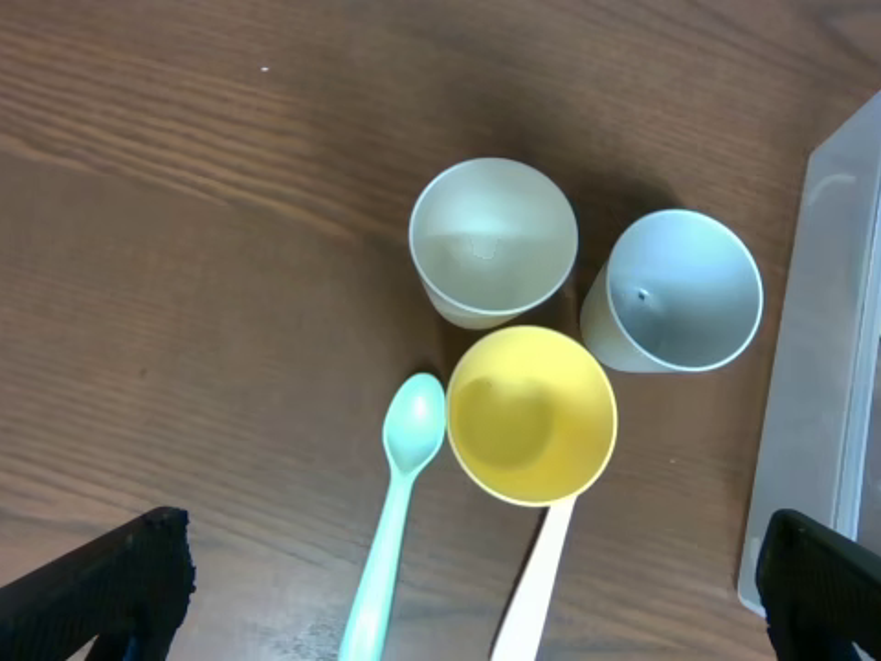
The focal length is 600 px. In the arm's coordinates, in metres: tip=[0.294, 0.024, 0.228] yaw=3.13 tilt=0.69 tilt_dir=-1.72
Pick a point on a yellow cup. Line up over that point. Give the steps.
Yellow cup: pixel (531, 417)
Going straight down, the gripper lands at: (415, 491)
Gap right in the image ≈ 0.064 m
Gap up in the image ≈ 0.041 m
Image right, in the arm's axes = (cos(yaw), sin(yaw)) = (cos(3.13), sin(3.13)) = (-1.000, 0.012)
Image up, in the arm's axes = (-sin(yaw), cos(yaw)) = (-0.012, -1.000)
Move = gap right × image right + gap up × image up = 0.064 × (-1.000, 0.012) + 0.041 × (-0.012, -1.000) = (-0.064, -0.040) m
Goal = tip + move = (0.294, 0.024) + (-0.064, -0.040) = (0.230, -0.016) m
Distance to move = √((-0.064)² + (-0.040)²) = 0.075 m
Lined up before the move (within 0.02 m)? 0.075 ≥ 0.02, so no
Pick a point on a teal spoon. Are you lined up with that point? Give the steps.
Teal spoon: pixel (399, 496)
Going straight down, the gripper lands at: (415, 491)
Gap right in the image ≈ -0.009 m
Gap up in the image ≈ -0.003 m
Image right, in the arm's axes = (cos(yaw), sin(yaw)) = (cos(3.13), sin(3.13)) = (-1.000, 0.012)
Image up, in the arm's axes = (-sin(yaw), cos(yaw)) = (-0.012, -1.000)
Move = gap right × image right + gap up × image up = -0.009 × (-1.000, 0.012) + (-0.003) × (-0.012, -1.000) = (0.009, 0.003) m
Goal = tip + move = (0.294, 0.024) + (0.009, 0.003) = (0.303, 0.027) m
Distance to move = √(0.009² + 0.003²) = 0.009 m
Lined up (within 0.02 m)? 0.009 < 0.02, so yes
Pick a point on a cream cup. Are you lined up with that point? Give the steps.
Cream cup: pixel (494, 241)
Going straight down, the gripper lands at: (415, 491)
Gap right in the image ≈ 0.040 m
Gap up in the image ≈ 0.137 m
Image right, in the arm's axes = (cos(yaw), sin(yaw)) = (cos(3.13), sin(3.13)) = (-1.000, 0.012)
Image up, in the arm's axes = (-sin(yaw), cos(yaw)) = (-0.012, -1.000)
Move = gap right × image right + gap up × image up = 0.040 × (-1.000, 0.012) + 0.137 × (-0.012, -1.000) = (-0.042, -0.137) m
Goal = tip + move = (0.294, 0.024) + (-0.042, -0.137) = (0.252, -0.113) m
Distance to move = √((-0.042)² + (-0.137)²) = 0.143 m
Lined up (within 0.02 m)? 0.143 ≥ 0.02, so no
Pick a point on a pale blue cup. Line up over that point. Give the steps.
Pale blue cup: pixel (674, 291)
Going straight down, the gripper lands at: (415, 491)
Gap right in the image ≈ 0.144 m
Gap up in the image ≈ 0.112 m
Image right, in the arm's axes = (cos(yaw), sin(yaw)) = (cos(3.13), sin(3.13)) = (-1.000, 0.012)
Image up, in the arm's axes = (-sin(yaw), cos(yaw)) = (-0.012, -1.000)
Move = gap right × image right + gap up × image up = 0.144 × (-1.000, 0.012) + 0.112 × (-0.012, -1.000) = (-0.145, -0.110) m
Goal = tip + move = (0.294, 0.024) + (-0.145, -0.110) = (0.149, -0.086) m
Distance to move = √((-0.145)² + (-0.110)²) = 0.182 m
Lined up before the move (within 0.02 m)? 0.182 ≥ 0.02, so no
